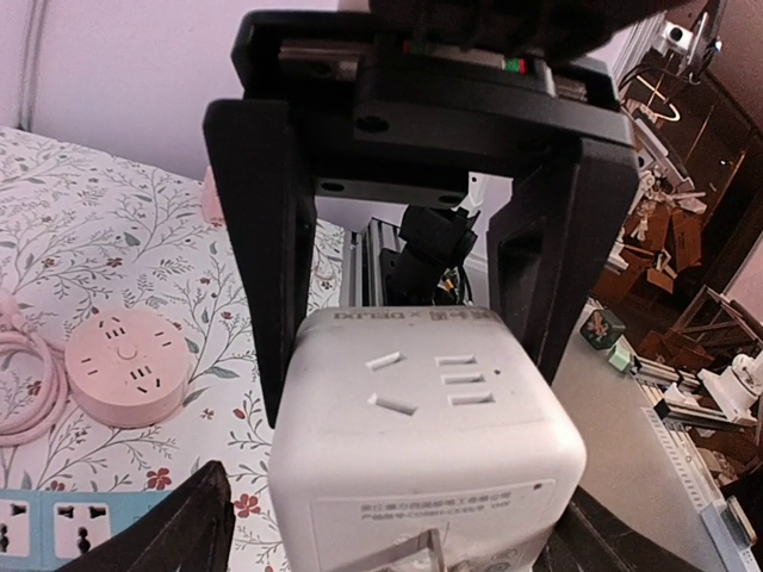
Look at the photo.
What forward advance puts the fingertips level with the teal power strip in cm? -> 2.9 centimeters in the pointing direction.
How far above or below the gripper's pointing line is the teal power strip in the wrist camera image in cm? -> Just 10.0 centimeters down.
Tell me which way, left or right, the TCP should go for the teal power strip. -> Left, as far as I can tell.
